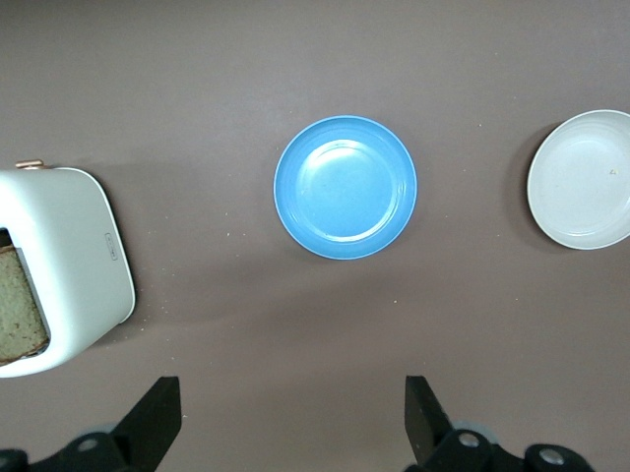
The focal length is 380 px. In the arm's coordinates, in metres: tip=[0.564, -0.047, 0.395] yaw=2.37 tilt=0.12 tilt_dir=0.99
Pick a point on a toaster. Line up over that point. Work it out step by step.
Toaster: pixel (55, 210)
Where the gripper would land: (304, 229)
Error right in the image ≈ -0.270 m
Error up in the image ≈ 0.048 m
Image right, in the arm's axes = (cos(yaw), sin(yaw)) = (cos(2.37), sin(2.37)) = (-0.717, 0.697)
Image up, in the arm's axes = (-sin(yaw), cos(yaw)) = (-0.697, -0.717)
Move = error right × image right + error up × image up = -0.270 × (-0.717, 0.697) + 0.048 × (-0.697, -0.717) = (0.160, -0.223) m
New position = tip + move = (0.564, -0.047) + (0.160, -0.223) = (0.724, -0.270) m
Distance to move = √(0.160² + (-0.223)²) = 0.274 m
Lined up to begin with (within 0.02 m)? 0.274 ≥ 0.02, so no
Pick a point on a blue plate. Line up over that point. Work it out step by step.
Blue plate: pixel (345, 184)
Where the gripper would land: (304, 229)
Error right in the image ≈ 0.060 m
Error up in the image ≈ 0.062 m
Image right, in the arm's axes = (cos(yaw), sin(yaw)) = (cos(2.37), sin(2.37)) = (-0.717, 0.697)
Image up, in the arm's axes = (-sin(yaw), cos(yaw)) = (-0.697, -0.717)
Move = error right × image right + error up × image up = 0.060 × (-0.717, 0.697) + 0.062 × (-0.697, -0.717) = (-0.086, -0.003) m
New position = tip + move = (0.564, -0.047) + (-0.086, -0.003) = (0.478, -0.050) m
Distance to move = √((-0.086)² + (-0.003)²) = 0.086 m
Lined up to begin with (within 0.02 m)? 0.086 ≥ 0.02, so no
